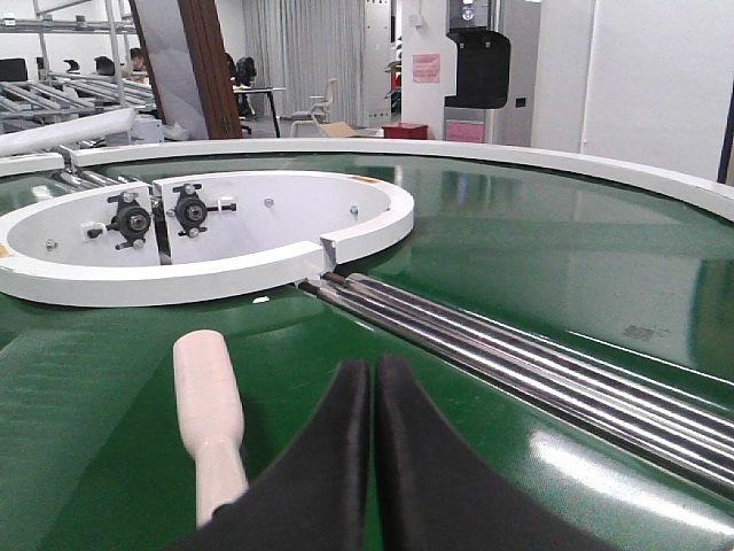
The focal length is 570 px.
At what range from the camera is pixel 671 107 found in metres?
3.16

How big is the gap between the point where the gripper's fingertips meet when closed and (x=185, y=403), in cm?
26.8

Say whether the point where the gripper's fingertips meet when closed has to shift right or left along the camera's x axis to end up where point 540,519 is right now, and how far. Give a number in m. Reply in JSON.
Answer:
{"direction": "right", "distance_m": 0.029}

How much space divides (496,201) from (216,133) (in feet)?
4.34

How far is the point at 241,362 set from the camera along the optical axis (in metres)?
0.51

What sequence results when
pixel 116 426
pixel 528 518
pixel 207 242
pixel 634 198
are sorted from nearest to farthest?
pixel 528 518, pixel 116 426, pixel 634 198, pixel 207 242

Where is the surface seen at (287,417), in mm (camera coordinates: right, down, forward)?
(-61, 122, 433)

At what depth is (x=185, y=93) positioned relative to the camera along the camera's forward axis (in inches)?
83.79

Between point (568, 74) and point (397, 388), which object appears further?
point (568, 74)

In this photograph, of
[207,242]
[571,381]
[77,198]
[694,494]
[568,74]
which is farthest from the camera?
[568,74]

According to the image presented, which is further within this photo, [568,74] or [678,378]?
[568,74]

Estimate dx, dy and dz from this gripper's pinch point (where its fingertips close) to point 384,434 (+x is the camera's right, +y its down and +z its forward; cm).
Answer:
(0.3, -0.1, -2.6)

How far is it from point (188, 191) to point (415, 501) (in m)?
1.11

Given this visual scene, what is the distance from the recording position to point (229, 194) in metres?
1.15

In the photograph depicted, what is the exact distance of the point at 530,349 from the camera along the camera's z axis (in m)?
0.53

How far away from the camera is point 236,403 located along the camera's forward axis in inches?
14.26

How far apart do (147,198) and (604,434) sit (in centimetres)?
90.8

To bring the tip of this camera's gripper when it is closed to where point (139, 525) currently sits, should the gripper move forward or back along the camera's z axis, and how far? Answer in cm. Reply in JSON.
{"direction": "forward", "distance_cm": 21.0}

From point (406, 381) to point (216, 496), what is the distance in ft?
0.76

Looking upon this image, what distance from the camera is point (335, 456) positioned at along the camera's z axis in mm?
83

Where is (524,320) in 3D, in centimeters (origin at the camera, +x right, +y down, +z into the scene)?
(16.2, 6.5, 58.5)

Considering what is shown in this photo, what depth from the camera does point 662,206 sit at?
3.271 ft

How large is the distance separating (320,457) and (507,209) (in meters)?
0.97

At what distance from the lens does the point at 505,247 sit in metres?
0.81

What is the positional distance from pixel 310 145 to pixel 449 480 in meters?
1.68

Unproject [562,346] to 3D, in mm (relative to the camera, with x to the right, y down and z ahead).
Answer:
(182, 82, 531)

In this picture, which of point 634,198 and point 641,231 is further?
point 634,198
